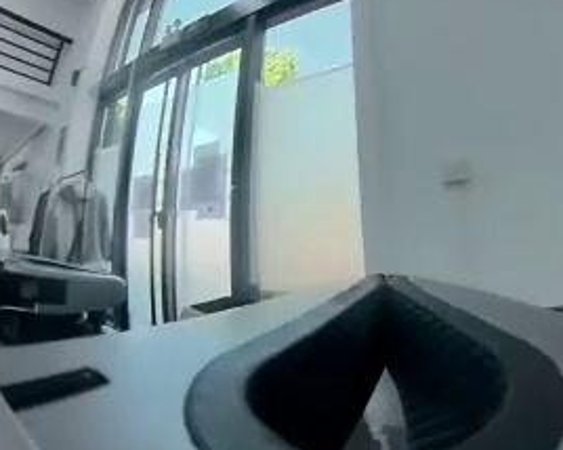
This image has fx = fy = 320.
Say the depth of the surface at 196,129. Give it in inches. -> The distance between the lens and the surface at 196,129 is 100.9 inches.
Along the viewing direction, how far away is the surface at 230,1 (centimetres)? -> The depth of the surface at 230,1 is 242.0 centimetres.
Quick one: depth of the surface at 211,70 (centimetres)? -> From where the picture was taken, the surface at 211,70 is about 248.8 centimetres away.
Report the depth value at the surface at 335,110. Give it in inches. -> The surface at 335,110 sits 67.1 inches from the camera.
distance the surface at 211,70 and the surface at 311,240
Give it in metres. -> The segment joining the surface at 211,70 and the surface at 311,240 has a length of 1.677 metres.
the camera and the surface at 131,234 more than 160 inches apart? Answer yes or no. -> no
